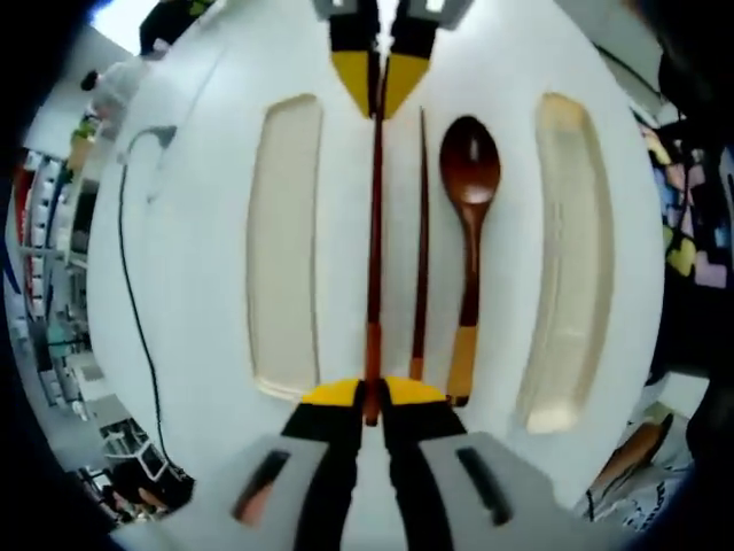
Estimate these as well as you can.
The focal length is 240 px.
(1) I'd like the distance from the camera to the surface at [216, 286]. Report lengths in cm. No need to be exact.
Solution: Somewhere near 17 cm.
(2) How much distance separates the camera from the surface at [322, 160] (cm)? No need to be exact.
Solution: 16 cm from the camera.
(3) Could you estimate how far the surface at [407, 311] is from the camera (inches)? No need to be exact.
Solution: That's 6 in.
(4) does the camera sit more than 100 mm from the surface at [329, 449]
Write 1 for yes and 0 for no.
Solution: 0
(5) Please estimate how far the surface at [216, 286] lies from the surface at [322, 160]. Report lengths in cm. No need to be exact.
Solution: roughly 13 cm
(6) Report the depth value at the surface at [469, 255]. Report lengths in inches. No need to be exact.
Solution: 5 in or so.
